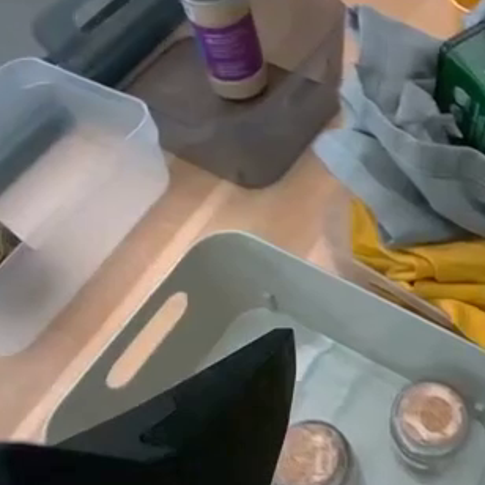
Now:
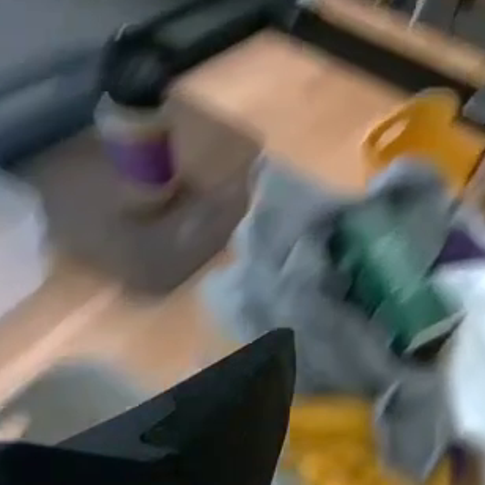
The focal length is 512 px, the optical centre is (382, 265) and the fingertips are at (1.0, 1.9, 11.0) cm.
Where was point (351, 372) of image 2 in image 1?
[480, 208]
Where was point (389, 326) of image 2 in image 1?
out of view
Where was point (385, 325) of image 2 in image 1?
out of view
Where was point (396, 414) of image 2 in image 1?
out of view
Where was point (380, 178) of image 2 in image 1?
[477, 13]
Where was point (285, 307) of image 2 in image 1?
[405, 152]
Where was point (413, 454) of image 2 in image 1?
out of view
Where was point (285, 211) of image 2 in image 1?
[387, 58]
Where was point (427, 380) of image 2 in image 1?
out of view
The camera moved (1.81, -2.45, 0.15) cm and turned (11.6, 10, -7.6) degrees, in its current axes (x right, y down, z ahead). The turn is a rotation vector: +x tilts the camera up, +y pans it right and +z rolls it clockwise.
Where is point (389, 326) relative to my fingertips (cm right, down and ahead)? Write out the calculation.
Same point in image 1: out of view, so can't triangulate
Estimated depth ~ 25.2 cm
Right of the camera = (x - centre x) * depth / focal length = (389 - 382) * 25.2 / 512 = 0.3 cm
Down from the camera = (y - centre y) * depth / focal length = (326 - 265) * 25.2 / 512 = 3.0 cm
Offset = (right, down, depth) - fingertips = (0.3, 3.0, 25.2) - (1.0, 1.9, 11.0) = (-0.7, 1.1, 14.2) cm
Is that point where the fingertips would close? no
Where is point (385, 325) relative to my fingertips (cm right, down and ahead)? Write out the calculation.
Same point in image 1: out of view, so can't triangulate
Estimated depth ~ 25.4 cm
Right of the camera = (x - centre x) * depth / focal length = (385 - 382) * 25.4 / 512 = 0.1 cm
Down from the camera = (y - centre y) * depth / focal length = (325 - 265) * 25.4 / 512 = 3.0 cm
Offset = (right, down, depth) - fingertips = (0.1, 3.0, 25.4) - (1.0, 1.9, 11.0) = (-0.9, 1.1, 14.4) cm
Is that point where the fingertips would close? no
